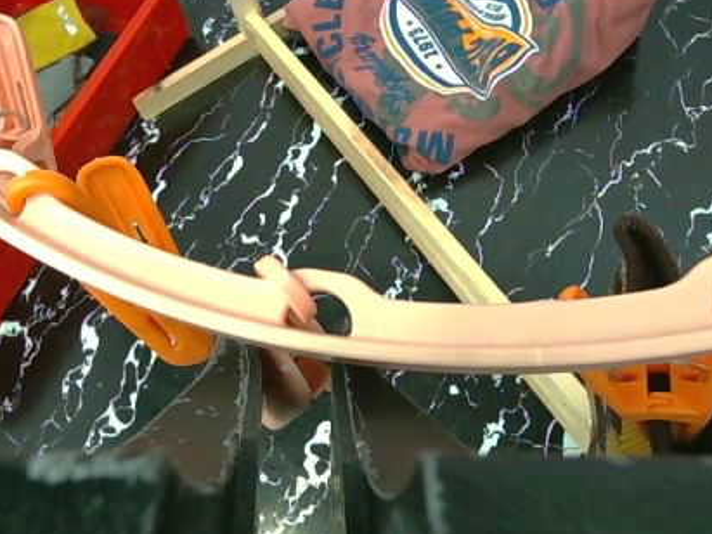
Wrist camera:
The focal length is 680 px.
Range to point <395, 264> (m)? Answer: 0.512 m
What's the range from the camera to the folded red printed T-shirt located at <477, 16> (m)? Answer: 0.589 m
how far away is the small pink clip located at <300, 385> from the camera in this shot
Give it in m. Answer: 0.127 m
